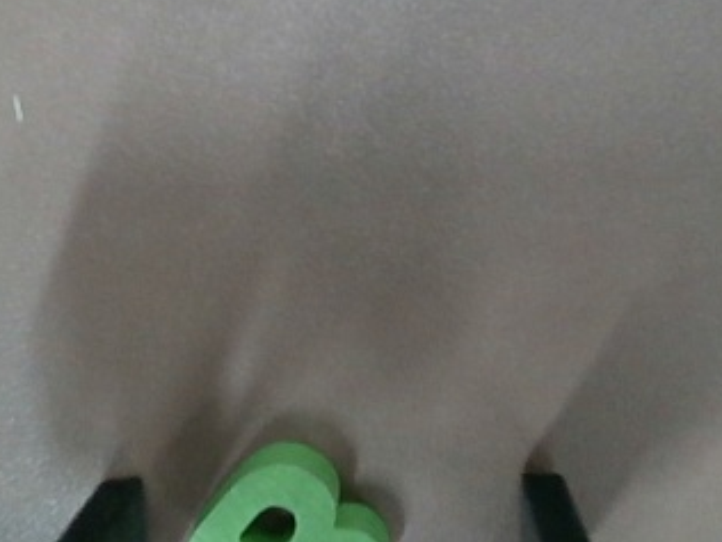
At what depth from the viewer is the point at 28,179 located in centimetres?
14.2

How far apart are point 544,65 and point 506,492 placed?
7.2 cm

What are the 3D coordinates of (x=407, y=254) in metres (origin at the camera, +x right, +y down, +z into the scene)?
(0.008, -0.003, 0.144)

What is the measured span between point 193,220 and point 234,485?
4.4 cm

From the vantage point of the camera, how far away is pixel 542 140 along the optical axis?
138 millimetres

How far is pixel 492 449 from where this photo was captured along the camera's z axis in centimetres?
15.2

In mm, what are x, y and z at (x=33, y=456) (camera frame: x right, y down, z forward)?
(-55, 31, 155)

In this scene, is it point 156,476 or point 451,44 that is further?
point 156,476

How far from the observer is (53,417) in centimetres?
15.3

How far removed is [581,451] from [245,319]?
0.061 m

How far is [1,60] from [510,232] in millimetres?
85

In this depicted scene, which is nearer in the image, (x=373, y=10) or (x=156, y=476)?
(x=373, y=10)

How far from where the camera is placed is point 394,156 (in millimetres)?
140

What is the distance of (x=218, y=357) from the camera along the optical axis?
14.9cm

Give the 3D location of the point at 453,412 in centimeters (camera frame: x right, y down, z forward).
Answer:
(1.6, 2.3, 15.1)

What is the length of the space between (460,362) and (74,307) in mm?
64

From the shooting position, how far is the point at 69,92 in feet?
0.454

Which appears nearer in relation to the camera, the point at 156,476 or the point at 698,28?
the point at 698,28

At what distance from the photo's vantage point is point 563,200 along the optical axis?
14.1cm

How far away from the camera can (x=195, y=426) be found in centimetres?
15.3
